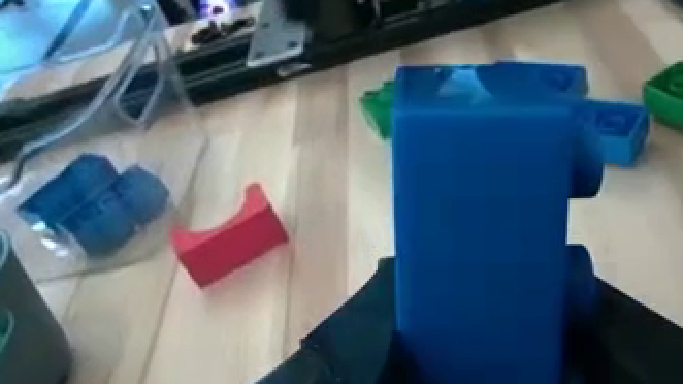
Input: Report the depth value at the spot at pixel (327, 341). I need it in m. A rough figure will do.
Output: Roughly 0.08 m
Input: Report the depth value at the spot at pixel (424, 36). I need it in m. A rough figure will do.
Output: Roughly 0.55 m
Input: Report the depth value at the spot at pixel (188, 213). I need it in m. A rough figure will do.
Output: Roughly 0.48 m
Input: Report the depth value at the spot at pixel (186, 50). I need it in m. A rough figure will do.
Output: Roughly 0.70 m
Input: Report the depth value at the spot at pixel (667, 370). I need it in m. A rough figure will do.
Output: Roughly 0.06 m
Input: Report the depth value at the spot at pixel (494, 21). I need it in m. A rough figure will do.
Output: Roughly 0.54 m
